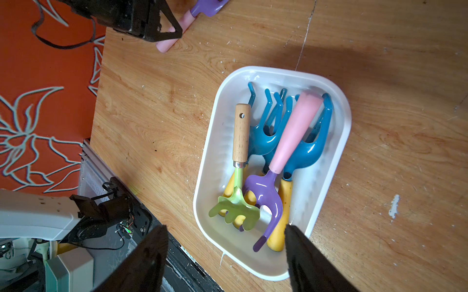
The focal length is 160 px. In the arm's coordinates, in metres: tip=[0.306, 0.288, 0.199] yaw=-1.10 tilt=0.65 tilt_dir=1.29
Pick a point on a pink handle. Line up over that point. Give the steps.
Pink handle: at (311, 100)
Spot straight below the gripper: (283, 177)
Gap right in the image ≈ 0.033 m
Gap up in the image ≈ 0.092 m
Image right, in the arm's axes = (cos(yaw), sin(yaw)) = (cos(-1.10), sin(-1.10)) = (0.454, -0.891)
Image up, in the arm's axes = (-sin(yaw), cos(yaw)) = (0.891, 0.454)
Move = gap right × image right + gap up × image up = 0.033 × (0.454, -0.891) + 0.092 × (0.891, 0.454) = (0.097, 0.012) m
Goal = tip + move = (0.306, 0.288) + (0.097, 0.012) = (0.403, 0.300) m
Length of the move = √(0.097² + 0.012²) = 0.098 m
Lined up before the move (within 0.02 m)? 0.098 ≥ 0.02, so no
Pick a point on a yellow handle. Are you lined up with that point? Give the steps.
Yellow handle: at (275, 242)
Spot straight below the gripper: (283, 177)
Gap right in the image ≈ -0.009 m
Gap up in the image ≈ -0.090 m
Image right, in the arm's axes = (cos(yaw), sin(yaw)) = (cos(-1.10), sin(-1.10)) = (0.454, -0.891)
Image up, in the arm's axes = (-sin(yaw), cos(yaw)) = (0.891, 0.454)
Move = gap right × image right + gap up × image up = -0.009 × (0.454, -0.891) + (-0.090) × (0.891, 0.454) = (-0.084, -0.033) m
Goal = tip + move = (0.306, 0.288) + (-0.084, -0.033) = (0.222, 0.255) m
Length of the move = √((-0.084)² + (-0.033)²) = 0.090 m
Lined up (within 0.02 m)? 0.090 ≥ 0.02, so no
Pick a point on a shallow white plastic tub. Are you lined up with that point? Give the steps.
Shallow white plastic tub: at (265, 263)
Spot straight below the gripper: (283, 177)
Gap right in the image ≈ -0.018 m
Gap up in the image ≈ -0.111 m
Image right, in the arm's axes = (cos(yaw), sin(yaw)) = (cos(-1.10), sin(-1.10)) = (0.454, -0.891)
Image up, in the arm's axes = (-sin(yaw), cos(yaw)) = (0.891, 0.454)
Move = gap right × image right + gap up × image up = -0.018 × (0.454, -0.891) + (-0.111) × (0.891, 0.454) = (-0.107, -0.034) m
Goal = tip + move = (0.306, 0.288) + (-0.107, -0.034) = (0.199, 0.254) m
Length of the move = √((-0.107)² + (-0.034)²) = 0.112 m
Lined up (within 0.02 m)? 0.112 ≥ 0.02, so no
